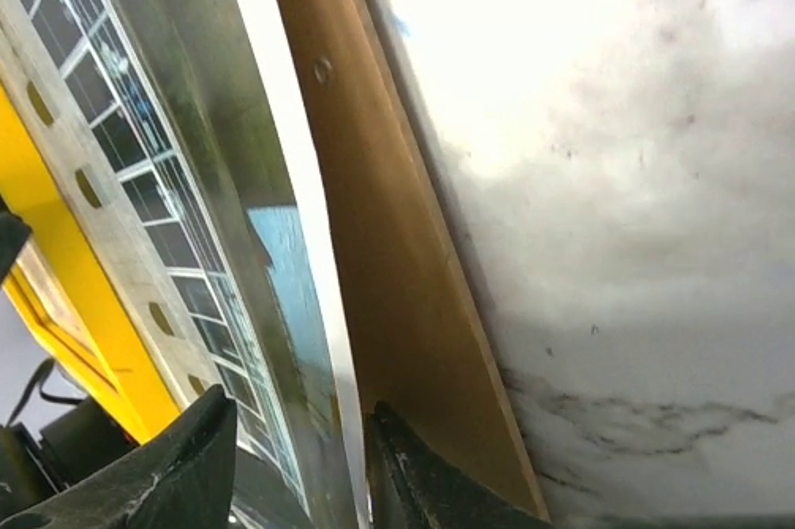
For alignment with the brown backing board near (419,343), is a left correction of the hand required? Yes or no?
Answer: No
